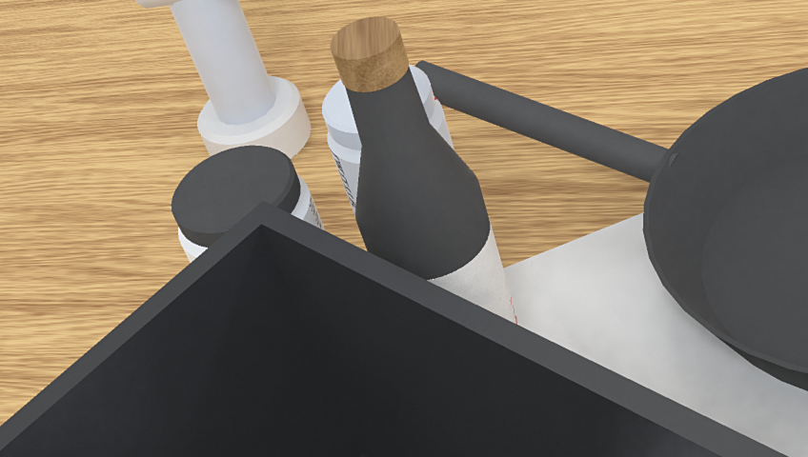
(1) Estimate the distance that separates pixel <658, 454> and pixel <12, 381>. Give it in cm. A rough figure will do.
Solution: About 47 centimetres
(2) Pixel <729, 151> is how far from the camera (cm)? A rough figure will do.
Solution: About 74 centimetres
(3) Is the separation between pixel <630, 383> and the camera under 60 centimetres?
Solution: Yes
